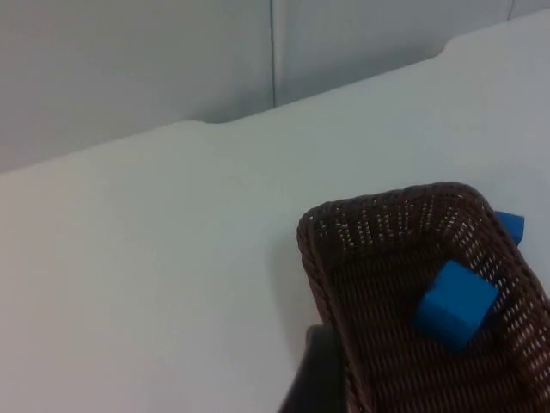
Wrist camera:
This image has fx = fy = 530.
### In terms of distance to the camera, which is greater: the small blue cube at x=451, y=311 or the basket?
The basket

